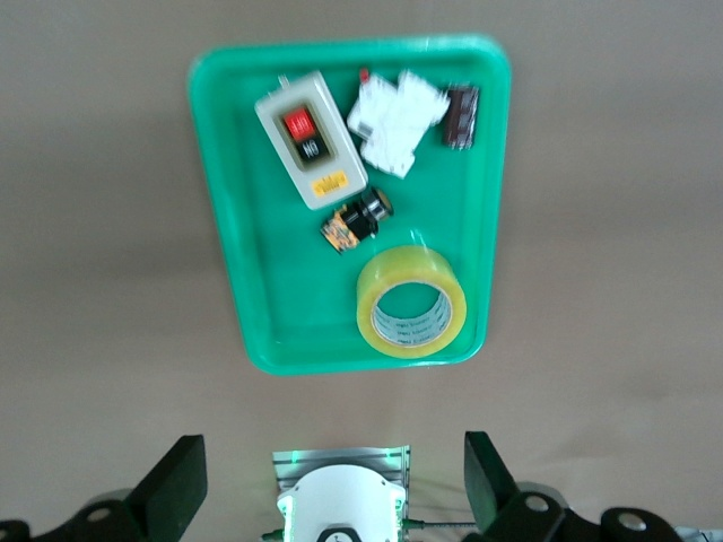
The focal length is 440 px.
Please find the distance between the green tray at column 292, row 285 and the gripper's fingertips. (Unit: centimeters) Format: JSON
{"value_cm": 31.8}
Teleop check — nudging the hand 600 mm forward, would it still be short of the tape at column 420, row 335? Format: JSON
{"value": false}
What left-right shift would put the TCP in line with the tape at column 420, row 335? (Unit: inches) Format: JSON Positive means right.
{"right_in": 2.7}
